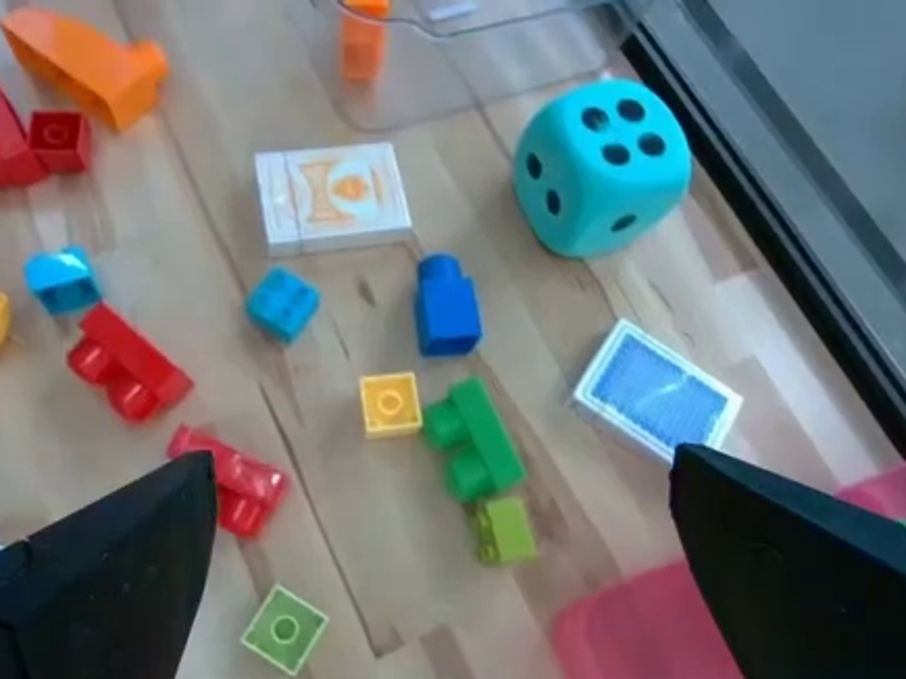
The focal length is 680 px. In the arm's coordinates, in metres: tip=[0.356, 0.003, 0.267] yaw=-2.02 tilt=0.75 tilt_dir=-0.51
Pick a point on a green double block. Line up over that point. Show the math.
Green double block: at (463, 442)
Spot straight below the gripper: (382, 597)
Gap right in the image: about 0.043 m
Gap up in the image: about 0.083 m
Image right, in the arm's axes = (cos(yaw), sin(yaw)) = (cos(-2.02), sin(-2.02)) = (-0.434, -0.901)
Image up, in the arm's axes = (-sin(yaw), cos(yaw)) = (0.901, -0.434)
Move = gap right * image right + gap up * image up = 0.043 * (-0.434, -0.901) + 0.083 * (0.901, -0.434) = (0.056, -0.075) m
New position = tip + move = (0.356, 0.003) + (0.056, -0.075) = (0.412, -0.072) m
Length of the move = sqrt(0.056^2 + (-0.075)^2) = 0.094 m
Already lined up (within 0.02 m)? 0.094 >= 0.02, so no
